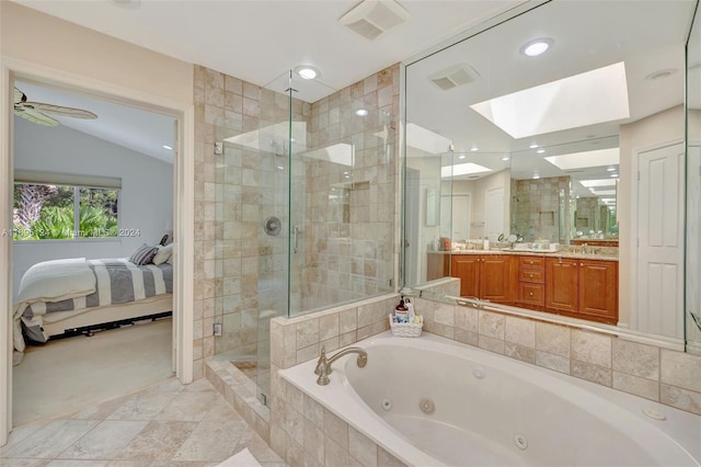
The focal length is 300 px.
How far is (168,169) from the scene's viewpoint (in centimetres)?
642

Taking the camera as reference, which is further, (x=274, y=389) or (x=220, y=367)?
(x=220, y=367)

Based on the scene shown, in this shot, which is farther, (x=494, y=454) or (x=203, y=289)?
(x=203, y=289)

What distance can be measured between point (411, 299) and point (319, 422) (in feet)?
3.71

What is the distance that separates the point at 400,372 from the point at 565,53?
207 cm

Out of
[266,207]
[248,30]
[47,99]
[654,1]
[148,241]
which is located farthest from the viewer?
[148,241]

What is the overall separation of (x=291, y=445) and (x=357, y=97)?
2.57m

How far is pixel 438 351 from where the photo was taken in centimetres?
180

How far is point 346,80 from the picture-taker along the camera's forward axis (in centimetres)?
262

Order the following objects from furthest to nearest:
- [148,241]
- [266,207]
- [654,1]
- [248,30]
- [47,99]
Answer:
[148,241] → [47,99] → [266,207] → [248,30] → [654,1]

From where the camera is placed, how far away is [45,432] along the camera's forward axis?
5.87 ft

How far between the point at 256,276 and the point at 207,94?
1.57 meters

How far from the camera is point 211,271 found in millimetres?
2500

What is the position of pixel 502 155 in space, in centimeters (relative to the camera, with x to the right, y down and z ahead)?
(96, -50, 190)

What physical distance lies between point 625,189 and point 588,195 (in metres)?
0.15

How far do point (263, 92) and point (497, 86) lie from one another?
1907 millimetres

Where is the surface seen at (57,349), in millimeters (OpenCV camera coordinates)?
(-2915, 1150, 2986)

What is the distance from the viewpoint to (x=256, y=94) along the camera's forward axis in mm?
2752

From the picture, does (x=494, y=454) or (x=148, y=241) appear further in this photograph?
(x=148, y=241)

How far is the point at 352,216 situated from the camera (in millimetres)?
2637

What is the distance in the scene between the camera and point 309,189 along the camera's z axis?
234 centimetres

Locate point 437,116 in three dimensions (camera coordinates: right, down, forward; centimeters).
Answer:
(65, -87, 225)

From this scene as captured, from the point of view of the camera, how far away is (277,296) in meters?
1.96
